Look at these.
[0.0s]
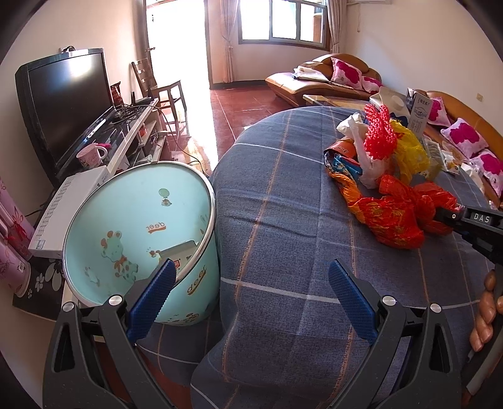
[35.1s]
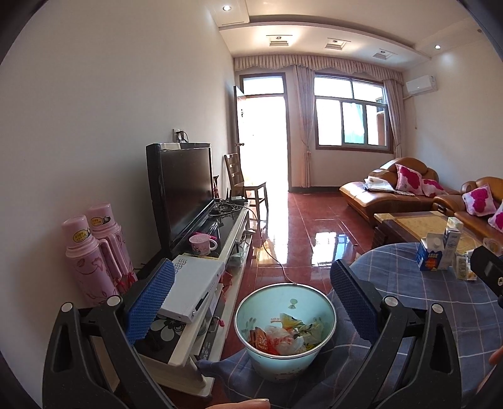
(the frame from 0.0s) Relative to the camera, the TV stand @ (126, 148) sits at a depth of 689mm.
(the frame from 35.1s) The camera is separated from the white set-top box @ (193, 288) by 614mm.
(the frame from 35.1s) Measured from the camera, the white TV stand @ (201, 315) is 548mm away.
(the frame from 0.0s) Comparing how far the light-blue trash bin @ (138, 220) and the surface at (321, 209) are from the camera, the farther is the light-blue trash bin @ (138, 220).
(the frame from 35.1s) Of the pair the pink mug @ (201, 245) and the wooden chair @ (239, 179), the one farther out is the wooden chair.
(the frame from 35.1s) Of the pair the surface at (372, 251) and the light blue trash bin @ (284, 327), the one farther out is the surface at (372, 251).
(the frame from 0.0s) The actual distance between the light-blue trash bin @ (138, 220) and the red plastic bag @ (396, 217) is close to 378mm.
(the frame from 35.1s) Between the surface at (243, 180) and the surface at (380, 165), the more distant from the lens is the surface at (380, 165).
